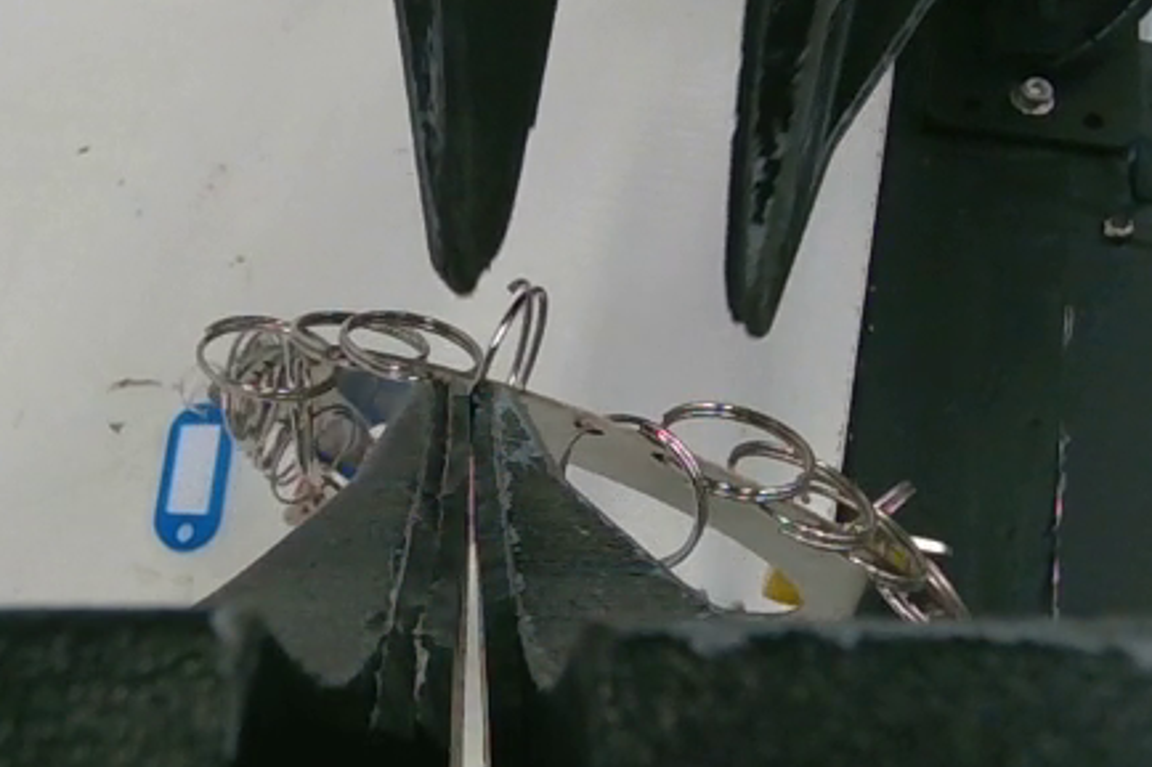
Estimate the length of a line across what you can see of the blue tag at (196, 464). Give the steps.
Physical size ~ 4.8 cm
Edges: (182, 551), (207, 405)
Size in the image = sqrt((207 - 182)**2 + (551 - 405)**2) = 148 px
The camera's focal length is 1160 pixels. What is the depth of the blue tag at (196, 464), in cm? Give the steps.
Distance = focal length * physical size / size in the image = 1160 * 4.8 / 148 = 37.6 cm
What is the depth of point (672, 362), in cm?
37.7
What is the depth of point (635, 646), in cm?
3.4
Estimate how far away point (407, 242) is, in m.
0.412
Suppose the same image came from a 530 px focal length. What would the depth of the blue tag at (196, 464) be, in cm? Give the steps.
Distance = focal length * physical size / size in the image = 530 * 4.8 / 148 = 17.2 cm
